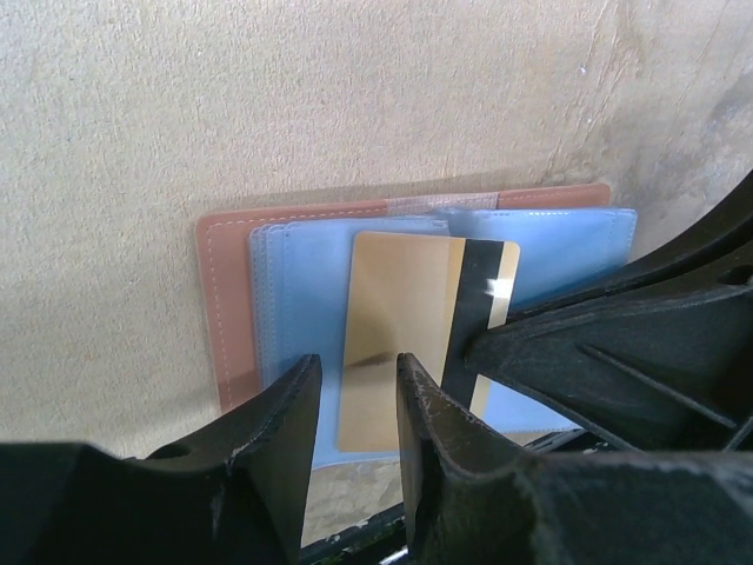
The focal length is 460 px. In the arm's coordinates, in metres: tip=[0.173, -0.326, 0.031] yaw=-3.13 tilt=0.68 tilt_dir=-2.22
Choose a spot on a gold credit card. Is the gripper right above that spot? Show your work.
Gold credit card: at (425, 291)
Spot straight below the gripper: (348, 354)
Offset right in the picture ~ 0.025 m
Offset up in the picture ~ 0.021 m
Picture right, in the arm's axes = (cos(yaw), sin(yaw)) = (cos(-3.13), sin(-3.13)) = (-1.000, -0.012)
Picture up, in the arm's axes = (-sin(yaw), cos(yaw)) = (0.012, -1.000)
Move = offset right * picture right + offset up * picture up = 0.025 * (-1.000, -0.012) + 0.021 * (0.012, -1.000) = (-0.025, -0.021) m
Goal = tip + move = (0.173, -0.326) + (-0.025, -0.021) = (0.148, -0.347) m
Length of the move = sqrt((-0.025)**2 + (-0.021)**2) = 0.033 m
Lined up (within 0.02 m)? 0.033 >= 0.02, so no
